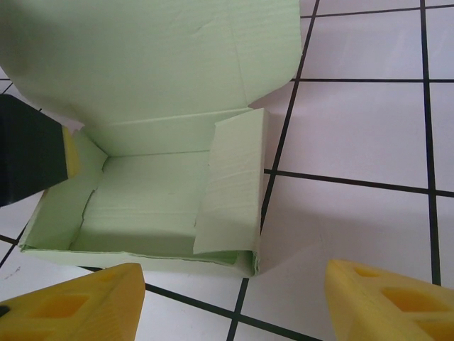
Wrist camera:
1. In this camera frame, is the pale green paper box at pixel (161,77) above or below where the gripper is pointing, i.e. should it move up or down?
up
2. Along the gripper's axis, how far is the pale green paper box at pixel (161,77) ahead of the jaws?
12.5 centimeters
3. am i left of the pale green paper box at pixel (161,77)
no
